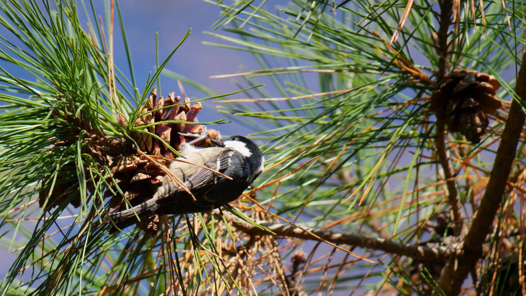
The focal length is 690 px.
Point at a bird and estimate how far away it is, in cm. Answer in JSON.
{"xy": [199, 181], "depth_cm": 41.9}
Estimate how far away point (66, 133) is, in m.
0.362
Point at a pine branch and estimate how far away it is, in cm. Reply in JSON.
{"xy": [343, 238], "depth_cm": 45.4}
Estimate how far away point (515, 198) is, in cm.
47.8
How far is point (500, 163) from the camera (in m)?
0.410
